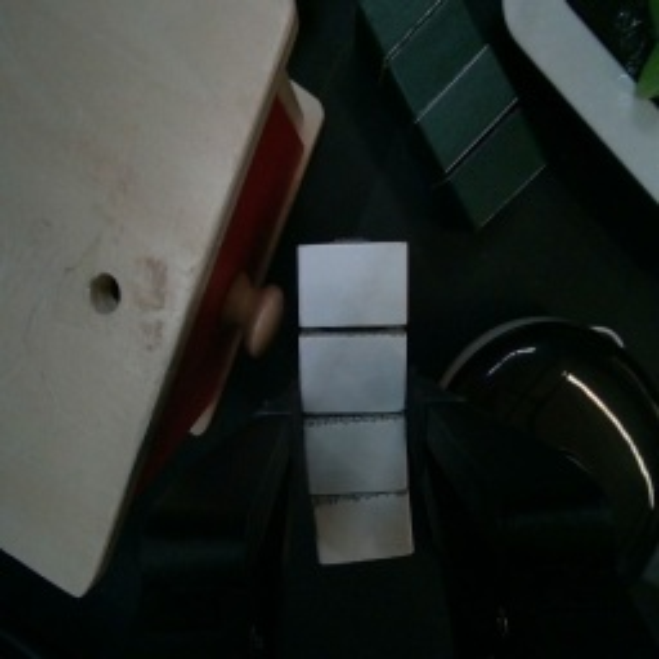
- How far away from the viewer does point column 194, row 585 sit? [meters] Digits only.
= 0.070
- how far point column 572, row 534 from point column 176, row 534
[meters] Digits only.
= 0.070
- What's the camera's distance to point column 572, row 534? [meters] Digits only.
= 0.070
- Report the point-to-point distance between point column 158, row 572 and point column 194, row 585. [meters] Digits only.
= 0.007
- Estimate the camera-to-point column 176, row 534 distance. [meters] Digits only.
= 0.071
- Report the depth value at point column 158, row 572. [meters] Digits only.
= 0.070
